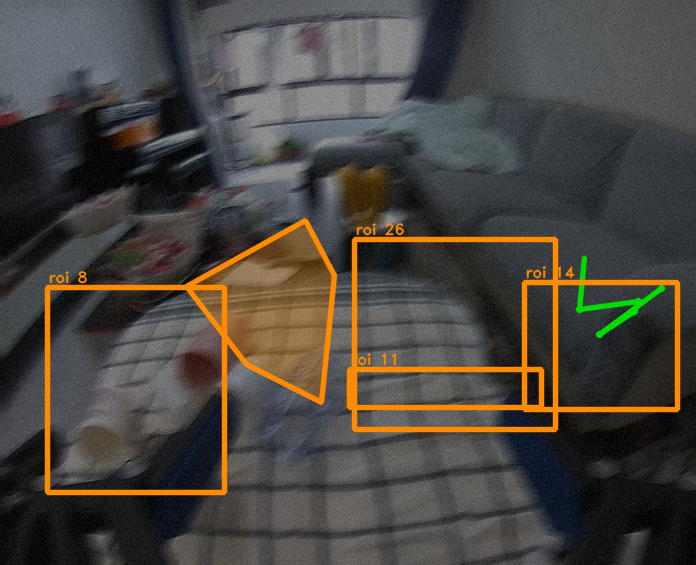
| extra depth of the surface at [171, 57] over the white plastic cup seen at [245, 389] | 2.29 meters |
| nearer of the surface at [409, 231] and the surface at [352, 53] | The surface at [409, 231] |
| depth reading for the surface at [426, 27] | 2.61 meters |
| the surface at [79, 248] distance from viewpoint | 1.55 meters |
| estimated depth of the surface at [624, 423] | 0.53 meters |
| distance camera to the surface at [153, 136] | 2.20 meters |
